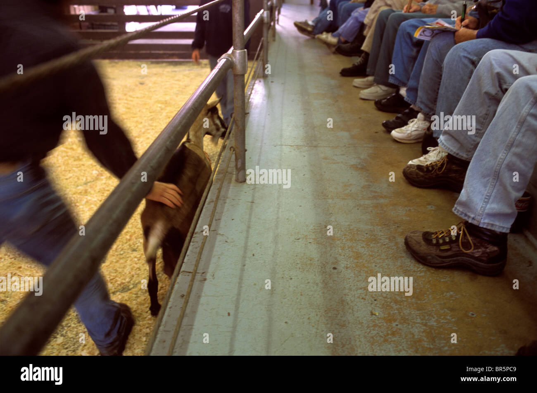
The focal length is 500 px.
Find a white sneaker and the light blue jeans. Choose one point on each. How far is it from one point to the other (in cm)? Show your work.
White sneaker: pixel (430, 156), depth ~ 205.5 cm
Light blue jeans: pixel (409, 56), depth ~ 271.2 cm
Difference across the image ~ 59.9 cm
Depth difference = 271.2 - 205.5 = 65.7 cm
Distance = sqrt(difference across the image**2 + depth difference**2) = sqrt(59.9**2 + 65.7**2) = 88.9 cm
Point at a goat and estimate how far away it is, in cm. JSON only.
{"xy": [192, 190], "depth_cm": 193.5}
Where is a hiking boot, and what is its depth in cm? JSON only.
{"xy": [460, 248], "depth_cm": 158.1}
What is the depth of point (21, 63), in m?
1.188
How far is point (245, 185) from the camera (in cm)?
199.8
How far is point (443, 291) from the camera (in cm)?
150.5
